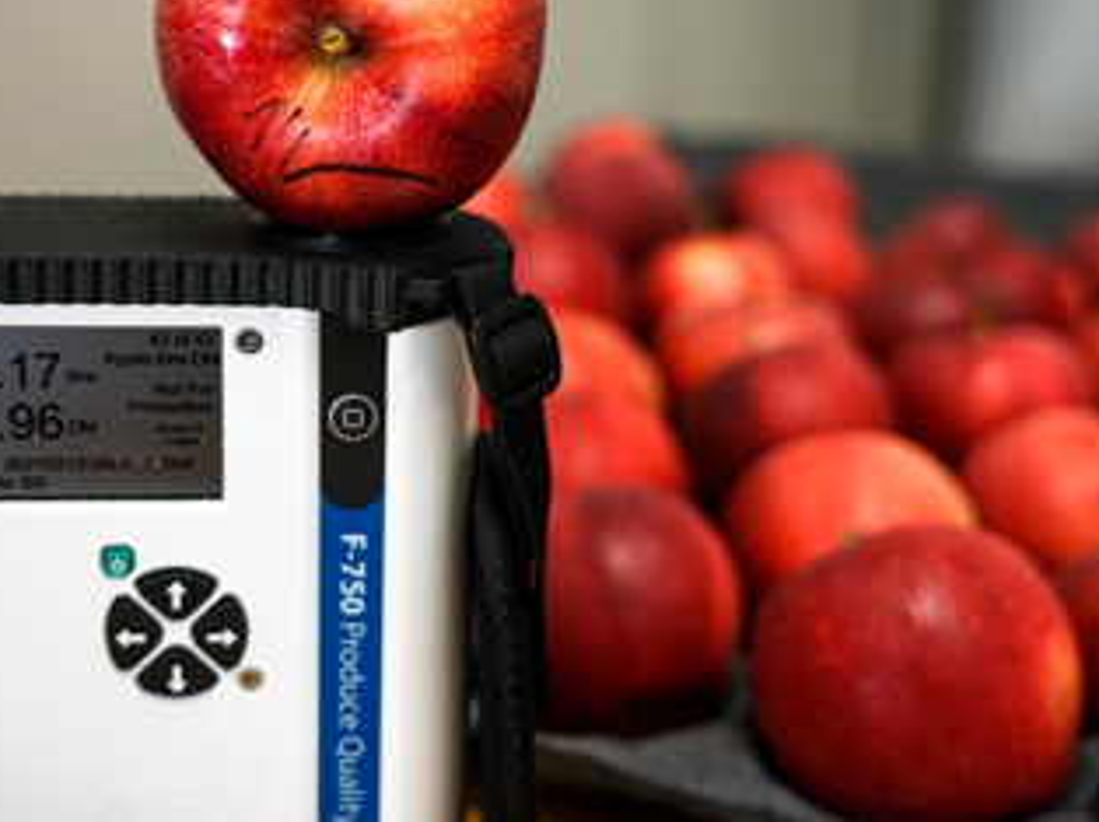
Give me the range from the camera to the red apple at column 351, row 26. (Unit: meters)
About 0.405 m
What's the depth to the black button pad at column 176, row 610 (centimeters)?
About 41.3 cm
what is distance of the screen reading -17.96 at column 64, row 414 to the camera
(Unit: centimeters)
About 41.1 cm
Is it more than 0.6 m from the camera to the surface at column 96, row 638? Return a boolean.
False
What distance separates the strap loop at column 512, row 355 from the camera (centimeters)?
About 40.4 cm
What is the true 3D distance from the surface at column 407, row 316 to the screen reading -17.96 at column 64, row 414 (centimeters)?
About 6.8 cm
